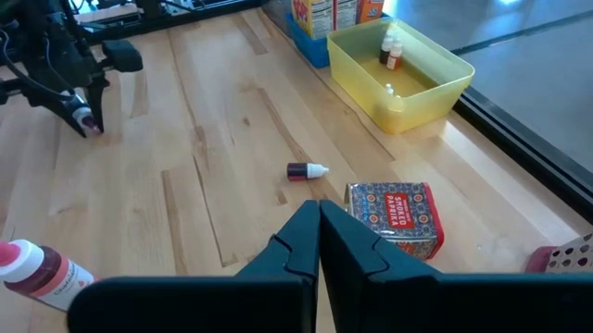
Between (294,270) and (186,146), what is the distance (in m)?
0.382

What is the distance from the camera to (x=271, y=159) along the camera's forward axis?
38.5 cm

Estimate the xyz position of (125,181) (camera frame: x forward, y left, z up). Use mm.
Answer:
(376, 211, -19)

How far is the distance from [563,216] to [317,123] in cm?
29.6

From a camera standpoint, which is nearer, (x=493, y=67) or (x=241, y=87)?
(x=241, y=87)

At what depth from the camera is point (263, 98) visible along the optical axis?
46.6 centimetres

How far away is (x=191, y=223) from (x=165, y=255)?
0.042 meters

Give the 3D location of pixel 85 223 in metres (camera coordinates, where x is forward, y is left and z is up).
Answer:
(0.339, 0.237, -0.064)

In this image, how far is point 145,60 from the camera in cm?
56.1

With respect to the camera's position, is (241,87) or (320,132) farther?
(241,87)

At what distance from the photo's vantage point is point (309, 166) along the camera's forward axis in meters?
0.353

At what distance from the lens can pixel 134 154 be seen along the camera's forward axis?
40.6 centimetres

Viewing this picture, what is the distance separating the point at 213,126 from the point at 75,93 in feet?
0.605

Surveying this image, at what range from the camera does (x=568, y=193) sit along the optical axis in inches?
12.59

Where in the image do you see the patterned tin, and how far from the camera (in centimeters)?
[394, 215], 27.7 centimeters

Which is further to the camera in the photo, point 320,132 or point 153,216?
point 320,132

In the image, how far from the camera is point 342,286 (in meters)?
0.078

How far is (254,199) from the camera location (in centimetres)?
34.8
